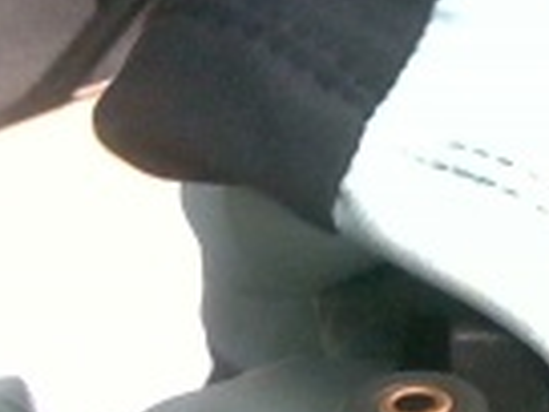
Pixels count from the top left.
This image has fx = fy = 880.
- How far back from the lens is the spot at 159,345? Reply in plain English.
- Its depth is about 14.7 in.
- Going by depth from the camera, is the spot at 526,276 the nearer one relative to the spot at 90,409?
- Yes.
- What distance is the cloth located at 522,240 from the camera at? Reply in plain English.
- It's about 3.4 in away.
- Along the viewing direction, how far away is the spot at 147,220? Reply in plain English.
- 16.9 in.
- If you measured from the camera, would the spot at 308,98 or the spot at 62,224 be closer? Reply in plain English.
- the spot at 308,98
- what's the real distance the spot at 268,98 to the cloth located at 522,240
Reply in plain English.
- 1.2 in
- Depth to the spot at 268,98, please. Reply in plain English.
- It's 3.6 in away.
